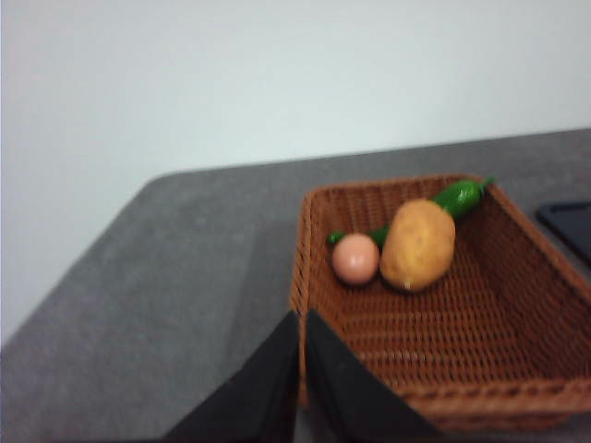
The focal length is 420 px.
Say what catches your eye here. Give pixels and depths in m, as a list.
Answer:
- brown wicker basket [517,305]: 0.324 m

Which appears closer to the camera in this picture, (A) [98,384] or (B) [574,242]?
(A) [98,384]

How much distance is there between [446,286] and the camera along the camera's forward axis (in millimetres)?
371

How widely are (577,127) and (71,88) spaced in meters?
0.856

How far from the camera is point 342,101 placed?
701mm

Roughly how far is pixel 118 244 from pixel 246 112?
308 mm

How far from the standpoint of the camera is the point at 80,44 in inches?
25.67

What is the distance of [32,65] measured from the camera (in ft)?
2.176

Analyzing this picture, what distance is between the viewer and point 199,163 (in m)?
0.745

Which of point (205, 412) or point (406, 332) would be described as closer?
point (205, 412)

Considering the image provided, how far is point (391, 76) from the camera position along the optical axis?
68.3 cm

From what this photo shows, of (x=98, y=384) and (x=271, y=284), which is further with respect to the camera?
(x=271, y=284)

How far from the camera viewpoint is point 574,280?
28.0 cm

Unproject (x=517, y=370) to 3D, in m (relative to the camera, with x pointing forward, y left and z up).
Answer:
(0.286, -0.146, -0.101)

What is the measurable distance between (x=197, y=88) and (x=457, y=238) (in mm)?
478

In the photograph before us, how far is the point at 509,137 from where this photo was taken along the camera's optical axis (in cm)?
73.2

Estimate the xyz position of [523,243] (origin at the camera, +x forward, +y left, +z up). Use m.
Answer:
(0.339, -0.177, -0.017)

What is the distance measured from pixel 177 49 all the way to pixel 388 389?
2.251 ft
